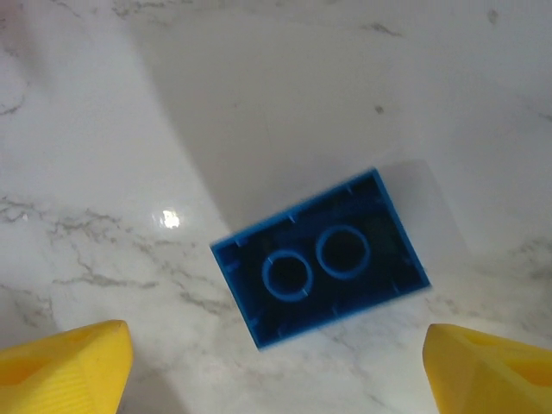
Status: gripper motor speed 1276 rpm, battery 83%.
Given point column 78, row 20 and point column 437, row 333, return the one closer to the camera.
Point column 437, row 333
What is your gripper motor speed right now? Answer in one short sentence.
My gripper motor speed is 1276 rpm.
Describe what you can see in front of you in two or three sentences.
A blue plastic toy brick lies upside down on a shiny white surface with grey marble-like veins, showing two round tubes inside it. My two yellow gripper fingers are visible at the lower left and lower right edges. A small bright reflection and some soft shadows show on the surface.
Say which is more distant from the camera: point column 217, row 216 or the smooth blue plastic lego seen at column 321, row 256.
Point column 217, row 216
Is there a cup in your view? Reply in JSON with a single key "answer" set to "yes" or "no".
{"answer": "no"}
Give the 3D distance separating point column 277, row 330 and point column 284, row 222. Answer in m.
0.029 metres
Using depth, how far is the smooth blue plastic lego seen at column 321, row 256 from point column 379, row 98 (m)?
0.050 metres
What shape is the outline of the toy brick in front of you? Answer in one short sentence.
The brick's outline is rectangular.
